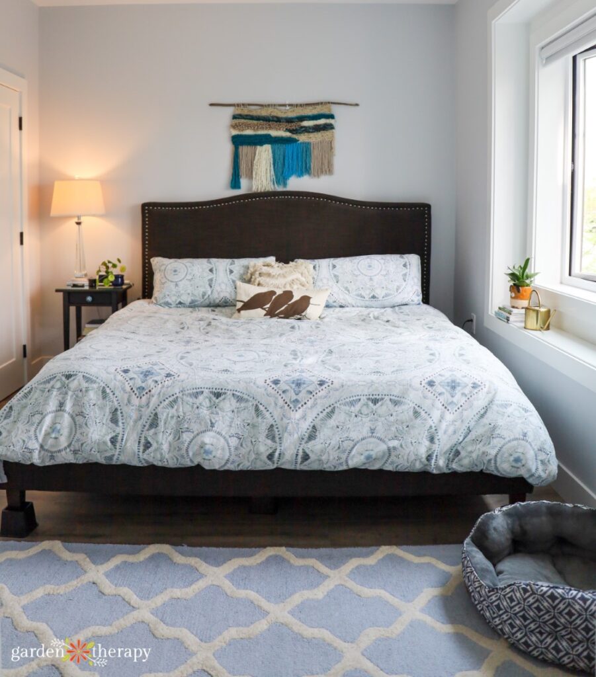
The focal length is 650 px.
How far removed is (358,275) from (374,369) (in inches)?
66.5

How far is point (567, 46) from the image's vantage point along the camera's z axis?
301cm

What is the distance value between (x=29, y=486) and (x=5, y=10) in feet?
9.90

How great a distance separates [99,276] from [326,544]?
2.75 m

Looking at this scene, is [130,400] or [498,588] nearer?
[498,588]

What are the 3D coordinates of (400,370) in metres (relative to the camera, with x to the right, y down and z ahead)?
(0.38, 0.12, 2.39)

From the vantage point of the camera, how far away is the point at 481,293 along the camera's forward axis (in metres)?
3.85

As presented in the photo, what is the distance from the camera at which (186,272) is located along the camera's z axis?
13.1 ft

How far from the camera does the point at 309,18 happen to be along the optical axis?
4.29 metres

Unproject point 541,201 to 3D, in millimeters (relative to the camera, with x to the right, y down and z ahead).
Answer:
(1268, -715, 3393)

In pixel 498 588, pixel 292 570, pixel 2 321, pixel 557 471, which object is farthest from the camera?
pixel 2 321

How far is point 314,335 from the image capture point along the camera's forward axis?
3051mm

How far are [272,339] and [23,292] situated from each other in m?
2.17

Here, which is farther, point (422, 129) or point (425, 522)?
point (422, 129)

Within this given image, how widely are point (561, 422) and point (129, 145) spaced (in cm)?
326

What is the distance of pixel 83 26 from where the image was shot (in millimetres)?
4340

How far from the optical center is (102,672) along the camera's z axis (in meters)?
1.65

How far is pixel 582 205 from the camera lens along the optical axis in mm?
3223

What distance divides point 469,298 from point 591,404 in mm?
1741

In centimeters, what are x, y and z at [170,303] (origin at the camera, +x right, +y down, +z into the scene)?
(-77, -21, 395)

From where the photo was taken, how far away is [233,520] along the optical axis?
2.49 metres

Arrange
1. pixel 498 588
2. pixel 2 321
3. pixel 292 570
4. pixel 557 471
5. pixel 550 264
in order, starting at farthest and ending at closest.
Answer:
pixel 2 321
pixel 550 264
pixel 557 471
pixel 292 570
pixel 498 588

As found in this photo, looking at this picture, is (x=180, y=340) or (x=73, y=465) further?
(x=180, y=340)
